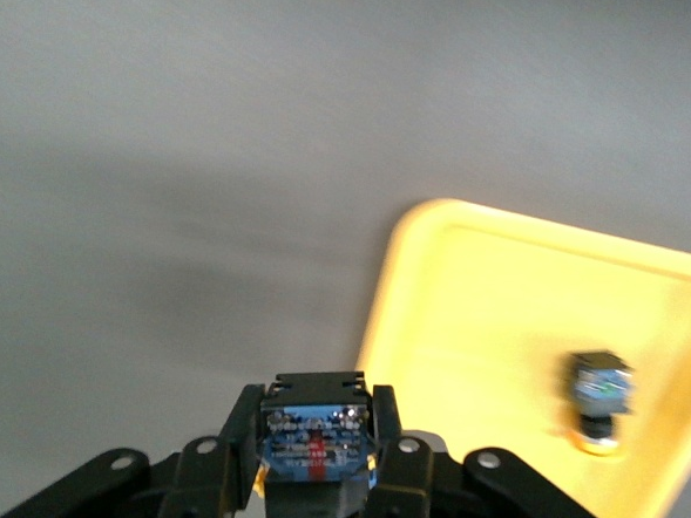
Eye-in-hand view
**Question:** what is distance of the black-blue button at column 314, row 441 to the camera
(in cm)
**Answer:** That's 13.9 cm.

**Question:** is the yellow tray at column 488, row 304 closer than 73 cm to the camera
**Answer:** yep

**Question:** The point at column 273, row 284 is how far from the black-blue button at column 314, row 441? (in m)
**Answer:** I get 0.226 m.

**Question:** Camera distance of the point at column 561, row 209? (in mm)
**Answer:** That's 323 mm.

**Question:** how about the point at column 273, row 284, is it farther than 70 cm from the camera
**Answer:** nope

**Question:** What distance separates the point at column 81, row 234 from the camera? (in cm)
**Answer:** Approximately 35.5 cm.

